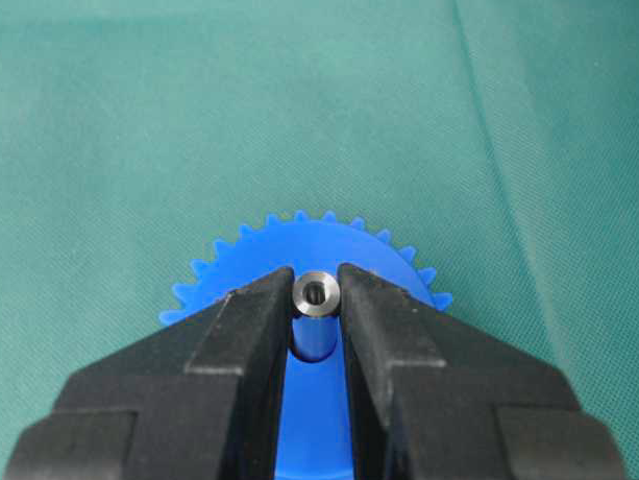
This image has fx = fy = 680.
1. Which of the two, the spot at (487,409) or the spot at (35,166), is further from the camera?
spot at (35,166)
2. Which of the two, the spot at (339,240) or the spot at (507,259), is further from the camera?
spot at (507,259)
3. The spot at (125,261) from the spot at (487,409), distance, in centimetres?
16.7
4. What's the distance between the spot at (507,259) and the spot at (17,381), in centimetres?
16.2
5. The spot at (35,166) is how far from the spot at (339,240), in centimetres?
11.6
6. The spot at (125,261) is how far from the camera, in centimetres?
22.4
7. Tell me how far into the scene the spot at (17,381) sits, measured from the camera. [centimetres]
20.7
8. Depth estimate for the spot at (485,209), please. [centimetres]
23.6
